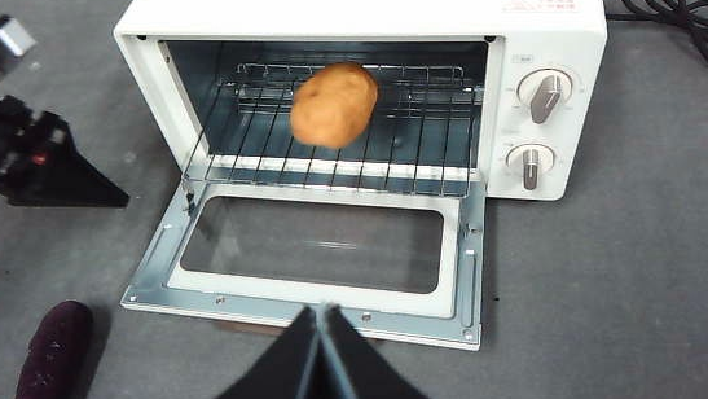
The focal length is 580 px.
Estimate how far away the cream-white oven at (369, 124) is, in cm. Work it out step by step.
Actual span ≈ 36.0 cm
Opposite edges: (157, 124), (584, 124)
Apparent span = 584 − 157 = 427 px
Depth = focal length × actual span ÷ apparent span = 580 × 36.0 ÷ 427 = 48.9 cm
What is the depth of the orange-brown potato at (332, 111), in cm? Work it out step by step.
Actual span ≈ 7.4 cm
Opposite edges: (324, 147), (343, 63)
Apparent span = √((343 − 324)² + (147 − 63)²) = 86 px
Depth = focal length × actual span ÷ apparent span = 580 × 7.4 ÷ 86 = 49.9 cm
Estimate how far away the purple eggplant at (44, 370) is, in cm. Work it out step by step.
Actual span ≈ 4.4 cm
Opposite edges: (24, 364), (78, 381)
Apparent span = √((78 − 24)² + (381 − 364)²) = 57 px
Depth = focal length × actual span ÷ apparent span = 580 × 4.4 ÷ 57 = 44.8 cm
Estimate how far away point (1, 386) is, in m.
0.50
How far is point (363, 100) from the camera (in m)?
0.49
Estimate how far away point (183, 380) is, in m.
0.49
